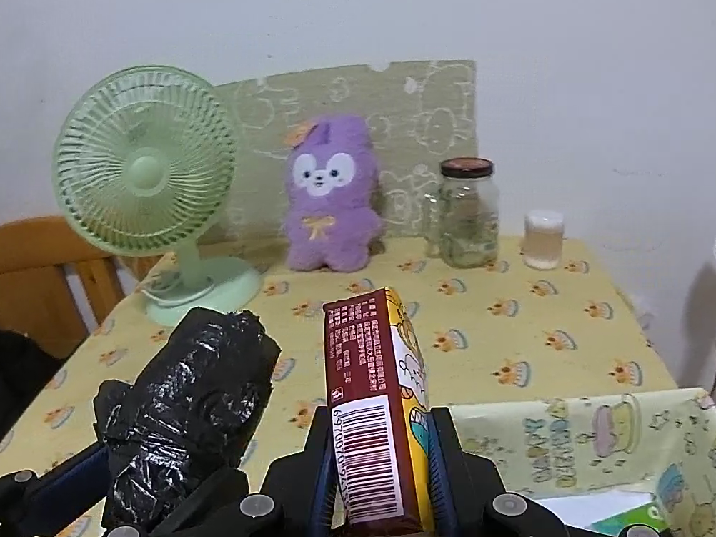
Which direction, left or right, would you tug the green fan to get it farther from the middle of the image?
left
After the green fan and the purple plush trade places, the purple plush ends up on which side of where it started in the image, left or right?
left
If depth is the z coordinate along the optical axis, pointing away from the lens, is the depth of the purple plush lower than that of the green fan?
no
